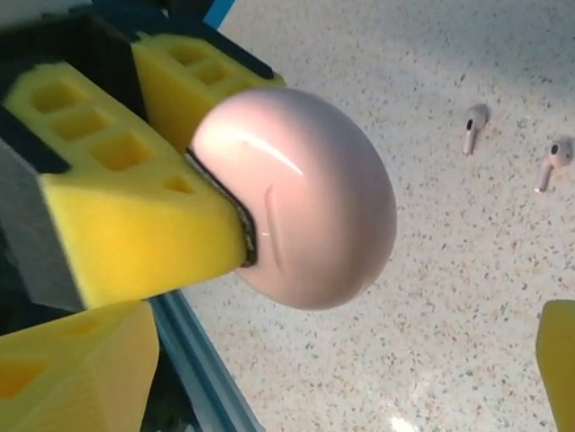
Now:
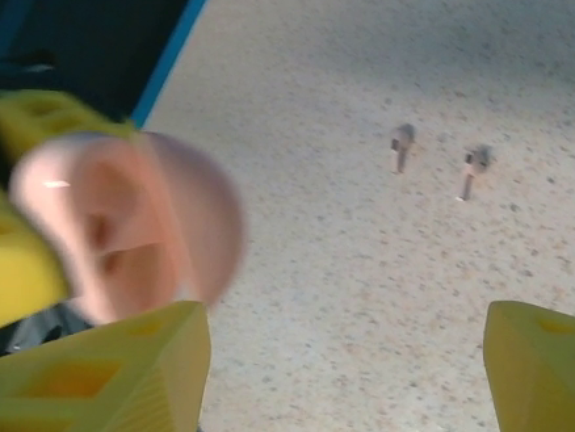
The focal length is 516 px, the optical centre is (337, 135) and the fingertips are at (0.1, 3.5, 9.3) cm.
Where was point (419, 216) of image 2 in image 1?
[489, 202]
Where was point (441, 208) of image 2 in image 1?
[515, 197]
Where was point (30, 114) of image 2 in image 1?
[179, 62]
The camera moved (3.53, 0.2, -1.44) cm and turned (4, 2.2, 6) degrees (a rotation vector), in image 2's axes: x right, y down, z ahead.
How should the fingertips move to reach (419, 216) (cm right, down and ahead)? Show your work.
Same point in image 1: (489, 202)
Lens distortion: small
With the camera's turn undone = (489, 202) rotated by (-4, -2.2, -6) degrees = (477, 223)
Shift in x = 477 - 419 = 58 px
Pixels from centre = 477 - 337 = 140 px
Depth = (focal length * move right - pixels from centre * move ahead) / shift = (516 * 3.53 - 140 * (-1.44)) / 58 = (1821.48 - (-201.6)) / 58 = 2023.08 / 58 = 34.9 cm
Right of the camera = (x - centre x) * depth / focal length = (419 - 337) * 34.9 / 516 = 5.5 cm
Down from the camera = (y - centre y) * depth / focal length = (216 - 135) * 34.9 / 516 = 5.5 cm
From the fingertips = (right, down, depth) - fingertips = (5.5, 5.5, 34.9) - (0.1, 3.5, 9.3) = (5.4, 2.0, 25.6) cm
Is that point where the fingertips would close? no
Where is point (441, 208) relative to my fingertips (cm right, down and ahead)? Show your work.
Same point in image 1: (515, 197)
Lens distortion: small
With the camera's turn undone = (515, 197) rotated by (-4, -2.2, -6) degrees = (502, 215)
Shift in x = 502 - 441 = 61 px
Pixels from centre = 502 - 337 = 165 px
Depth = (focal length * move right - pixels from centre * move ahead) / shift = (516 * 3.53 - 165 * (-1.44)) / 61 = (1821.48 - (-237.6)) / 61 = 2059.08 / 61 = 33.8 cm
Right of the camera = (x - centre x) * depth / focal length = (441 - 337) * 33.8 / 516 = 6.8 cm
Down from the camera = (y - centre y) * depth / focal length = (208 - 135) * 33.8 / 516 = 4.8 cm
From the fingertips = (right, down, depth) - fingertips = (6.8, 4.8, 33.8) - (0.1, 3.5, 9.3) = (6.7, 1.3, 24.5) cm
Is that point where the fingertips would close? no
